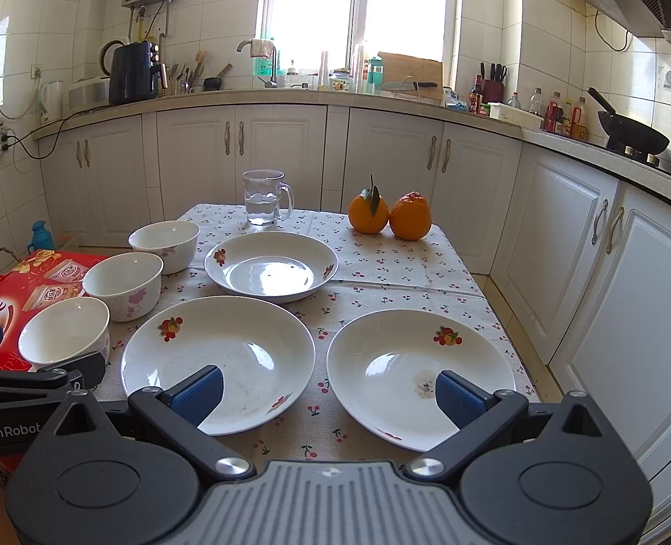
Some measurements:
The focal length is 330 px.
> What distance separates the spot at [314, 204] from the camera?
1.40 m
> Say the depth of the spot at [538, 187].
1.10 m
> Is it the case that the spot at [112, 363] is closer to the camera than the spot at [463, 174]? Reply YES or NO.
YES
